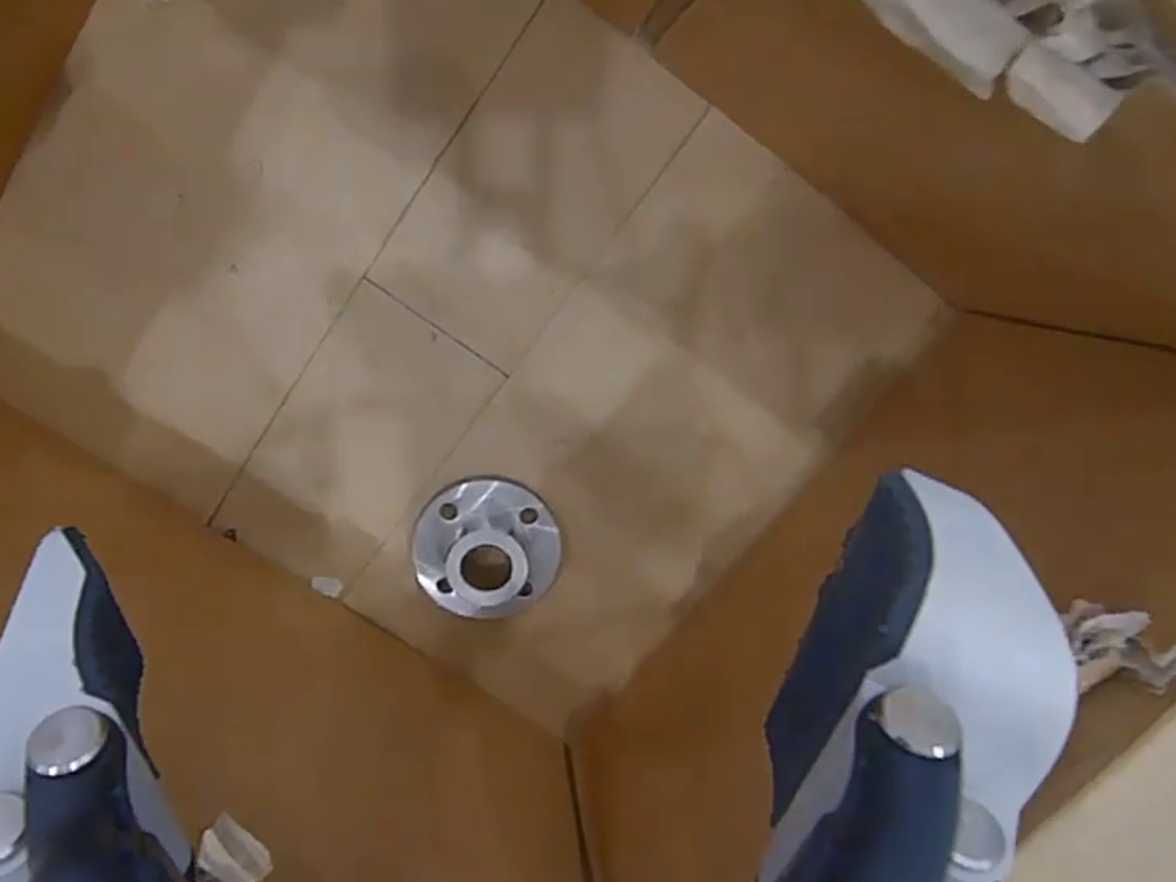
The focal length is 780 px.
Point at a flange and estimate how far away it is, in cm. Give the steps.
Position in the image: (484, 521)
Opposite edges: (411, 548), (561, 548)
Span in the image = 561 − 411 = 150 px
Real span ≈ 5.7 cm
Distance from the camera = focal length × real span / span in the image = 780 × 5.7 / 150 = 29.6 cm
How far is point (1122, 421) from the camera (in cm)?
18.2
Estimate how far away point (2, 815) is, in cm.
7.8
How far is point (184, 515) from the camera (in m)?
0.290
